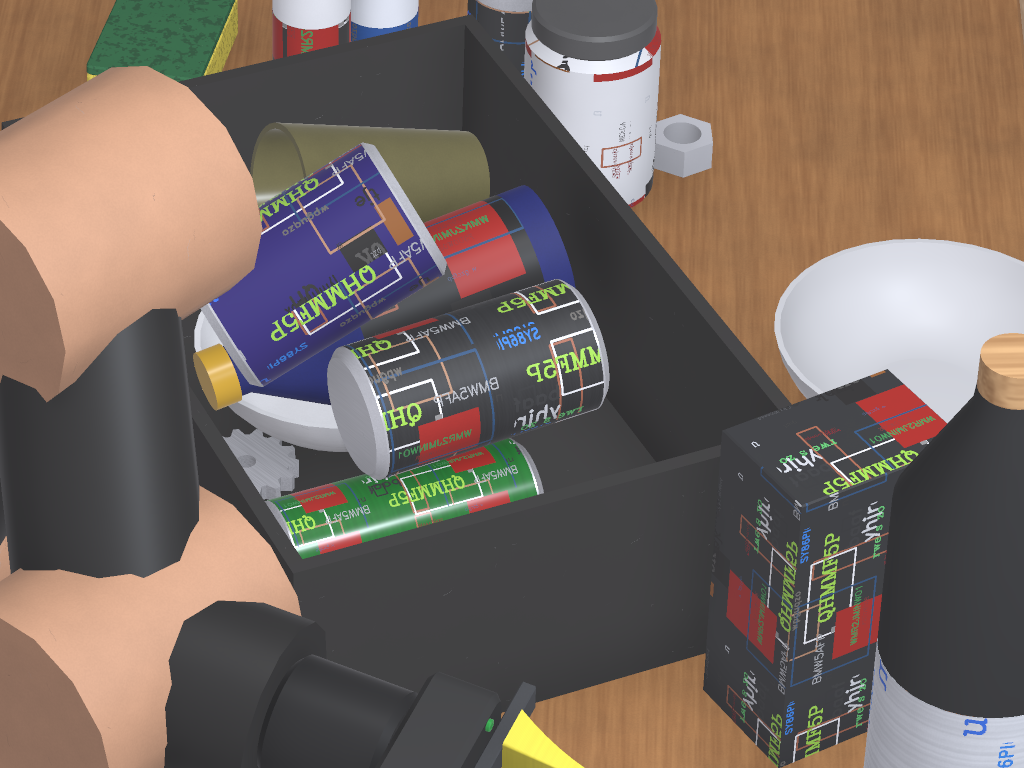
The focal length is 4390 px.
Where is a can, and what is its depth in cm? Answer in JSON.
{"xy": [468, 378], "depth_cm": 206.5}
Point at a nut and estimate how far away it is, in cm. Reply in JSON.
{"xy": [683, 146], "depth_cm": 238.5}
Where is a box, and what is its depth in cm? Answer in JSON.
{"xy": [807, 561], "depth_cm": 194.7}
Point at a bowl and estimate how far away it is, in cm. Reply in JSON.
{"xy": [900, 317], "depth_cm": 227.5}
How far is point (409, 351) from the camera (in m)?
2.065
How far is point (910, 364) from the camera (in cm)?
225.9
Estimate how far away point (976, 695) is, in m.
1.814
